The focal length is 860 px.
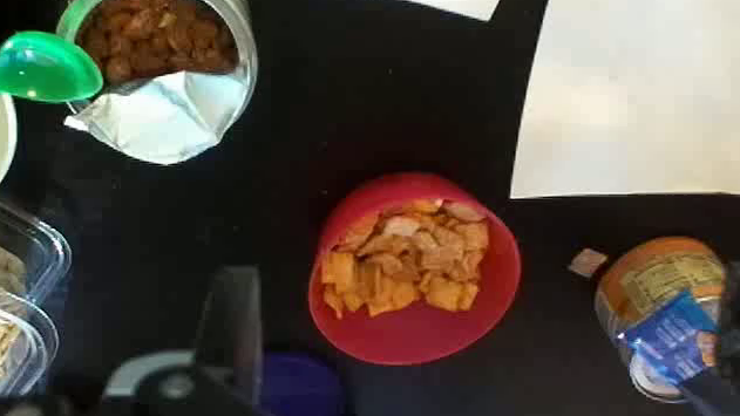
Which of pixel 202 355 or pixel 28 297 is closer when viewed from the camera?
pixel 202 355

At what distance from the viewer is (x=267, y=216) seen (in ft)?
1.627

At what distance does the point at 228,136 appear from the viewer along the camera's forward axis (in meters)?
0.462

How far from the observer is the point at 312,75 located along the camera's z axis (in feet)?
1.474

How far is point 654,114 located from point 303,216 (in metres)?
0.210

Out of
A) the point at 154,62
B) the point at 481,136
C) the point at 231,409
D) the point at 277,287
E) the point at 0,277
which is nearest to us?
the point at 231,409

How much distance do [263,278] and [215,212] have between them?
5.7 cm

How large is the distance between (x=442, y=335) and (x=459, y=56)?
0.560 ft

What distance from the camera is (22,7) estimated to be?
406 mm

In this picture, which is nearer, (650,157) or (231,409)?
(231,409)

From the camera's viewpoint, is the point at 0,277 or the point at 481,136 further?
the point at 481,136

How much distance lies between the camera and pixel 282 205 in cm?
49.3

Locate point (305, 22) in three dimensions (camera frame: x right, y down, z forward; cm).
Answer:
(-3.3, -9.4, 43.1)

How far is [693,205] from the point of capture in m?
0.545

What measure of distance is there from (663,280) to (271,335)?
0.803 feet

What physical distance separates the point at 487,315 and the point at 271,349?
0.143 m

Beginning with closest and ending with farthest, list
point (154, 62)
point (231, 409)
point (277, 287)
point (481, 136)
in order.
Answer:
point (231, 409) → point (154, 62) → point (481, 136) → point (277, 287)

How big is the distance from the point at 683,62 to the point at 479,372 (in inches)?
9.76

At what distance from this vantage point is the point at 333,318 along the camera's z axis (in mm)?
499

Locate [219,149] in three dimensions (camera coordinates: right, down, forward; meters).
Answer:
(-0.082, -0.032, 0.465)

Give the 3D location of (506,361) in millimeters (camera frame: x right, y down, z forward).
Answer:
(93, 106, 600)

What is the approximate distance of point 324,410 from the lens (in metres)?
0.585

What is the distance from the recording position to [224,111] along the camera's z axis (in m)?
0.369
